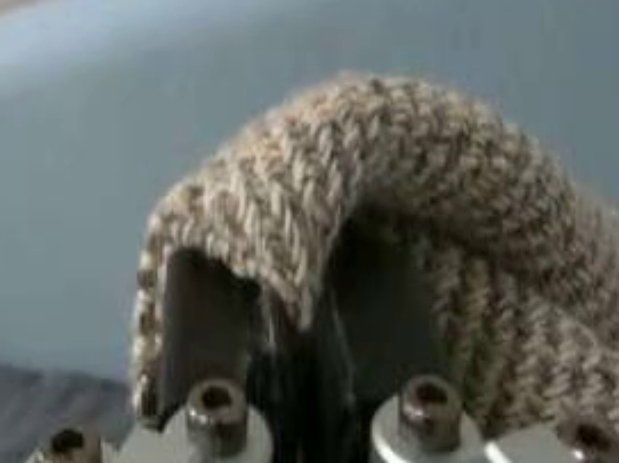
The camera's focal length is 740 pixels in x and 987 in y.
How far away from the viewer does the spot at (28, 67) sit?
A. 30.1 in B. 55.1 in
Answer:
A.
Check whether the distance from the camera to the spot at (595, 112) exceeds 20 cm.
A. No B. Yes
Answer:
B.
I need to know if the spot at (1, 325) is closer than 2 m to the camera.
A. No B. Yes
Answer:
B.
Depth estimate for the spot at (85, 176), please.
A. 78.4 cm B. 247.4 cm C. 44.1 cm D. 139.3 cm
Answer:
A.
